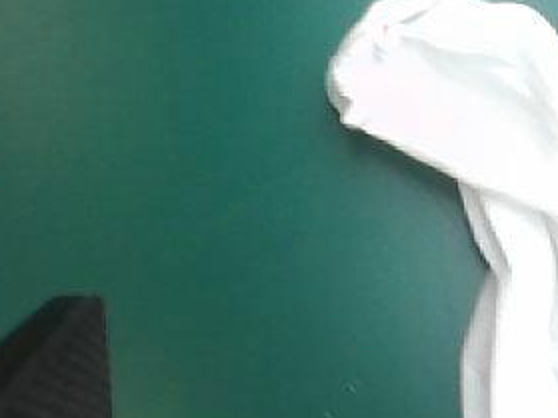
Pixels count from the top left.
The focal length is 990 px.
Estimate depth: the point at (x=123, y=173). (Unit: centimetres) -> ~41.8 cm
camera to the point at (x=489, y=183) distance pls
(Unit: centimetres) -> ~38.3 cm
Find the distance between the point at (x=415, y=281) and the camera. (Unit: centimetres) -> ~38.6 cm
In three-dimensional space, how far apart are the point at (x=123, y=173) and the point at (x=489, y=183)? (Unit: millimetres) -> ~151 mm
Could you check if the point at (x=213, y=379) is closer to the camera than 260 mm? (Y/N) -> N
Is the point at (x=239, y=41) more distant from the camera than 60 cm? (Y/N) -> N
